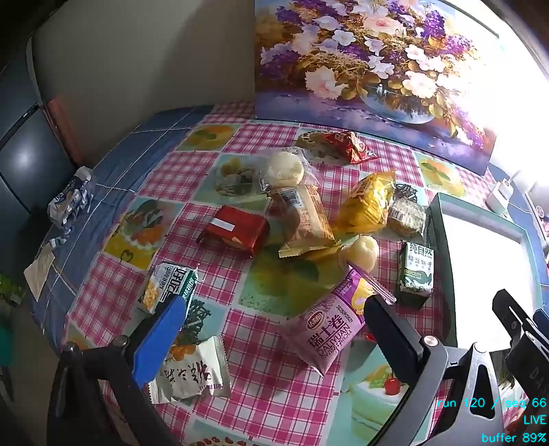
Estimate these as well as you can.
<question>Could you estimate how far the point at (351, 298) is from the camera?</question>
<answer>~6.6 inches</answer>
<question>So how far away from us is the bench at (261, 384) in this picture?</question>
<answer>~6.4 inches</answer>
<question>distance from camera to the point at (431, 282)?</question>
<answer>~7.0 inches</answer>
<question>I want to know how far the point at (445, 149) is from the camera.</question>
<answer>~12.8 inches</answer>
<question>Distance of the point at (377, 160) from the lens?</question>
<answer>~13.0 inches</answer>
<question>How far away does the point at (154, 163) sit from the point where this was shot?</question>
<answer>~14.7 inches</answer>
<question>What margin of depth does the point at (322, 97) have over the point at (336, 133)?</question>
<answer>~2.1 inches</answer>
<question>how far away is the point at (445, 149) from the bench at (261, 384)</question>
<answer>~21.4 inches</answer>
